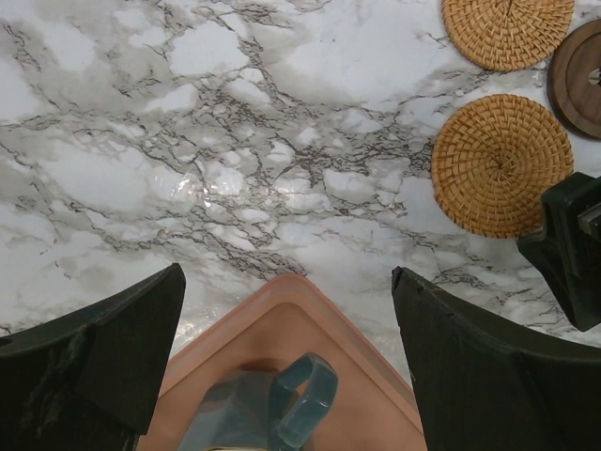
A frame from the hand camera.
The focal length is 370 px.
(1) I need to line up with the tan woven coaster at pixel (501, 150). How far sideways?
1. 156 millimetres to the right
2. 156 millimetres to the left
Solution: 1.
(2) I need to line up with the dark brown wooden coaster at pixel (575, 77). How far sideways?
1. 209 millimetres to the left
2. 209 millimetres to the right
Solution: 2.
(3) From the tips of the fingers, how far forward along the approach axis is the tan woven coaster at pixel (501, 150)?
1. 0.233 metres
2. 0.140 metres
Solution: 2.
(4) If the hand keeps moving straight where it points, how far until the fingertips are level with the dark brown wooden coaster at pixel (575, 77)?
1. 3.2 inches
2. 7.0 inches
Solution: 2.
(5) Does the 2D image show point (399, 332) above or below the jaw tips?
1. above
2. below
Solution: 2.
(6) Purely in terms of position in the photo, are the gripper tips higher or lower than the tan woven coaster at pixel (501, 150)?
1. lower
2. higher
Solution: 1.
